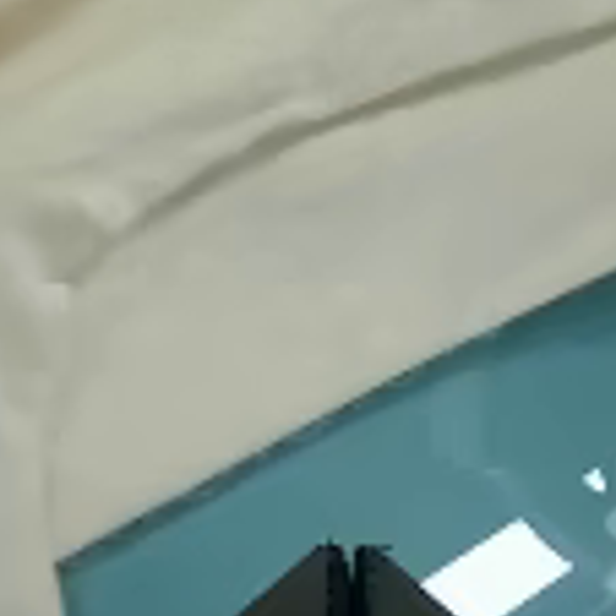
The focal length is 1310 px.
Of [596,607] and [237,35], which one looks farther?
[596,607]

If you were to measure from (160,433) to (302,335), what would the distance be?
0.049m

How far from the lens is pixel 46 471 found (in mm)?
306

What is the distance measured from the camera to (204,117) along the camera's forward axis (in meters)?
0.326

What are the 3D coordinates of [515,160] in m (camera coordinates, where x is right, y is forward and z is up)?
(0.062, 0.394, 0.044)

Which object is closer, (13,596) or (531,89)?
(13,596)

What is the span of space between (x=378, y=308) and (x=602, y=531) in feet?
0.409

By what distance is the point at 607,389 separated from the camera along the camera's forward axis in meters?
0.426

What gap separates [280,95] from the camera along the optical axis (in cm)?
33.9

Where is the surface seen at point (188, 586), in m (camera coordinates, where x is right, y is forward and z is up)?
(-0.030, 0.331, -0.071)

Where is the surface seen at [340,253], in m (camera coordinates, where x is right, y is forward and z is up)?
(0.009, 0.355, 0.015)

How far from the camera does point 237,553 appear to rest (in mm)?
339

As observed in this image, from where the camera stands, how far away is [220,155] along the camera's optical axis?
329 millimetres

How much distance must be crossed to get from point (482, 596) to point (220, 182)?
0.155 meters

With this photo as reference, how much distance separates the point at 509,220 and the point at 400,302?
0.161ft

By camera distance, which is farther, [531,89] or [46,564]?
[531,89]

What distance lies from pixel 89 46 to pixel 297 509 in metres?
0.131

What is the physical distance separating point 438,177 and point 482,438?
0.080 meters

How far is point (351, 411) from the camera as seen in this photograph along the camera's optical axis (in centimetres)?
36.1

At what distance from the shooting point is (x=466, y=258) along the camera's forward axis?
0.384 m

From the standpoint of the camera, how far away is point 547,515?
1.347 ft
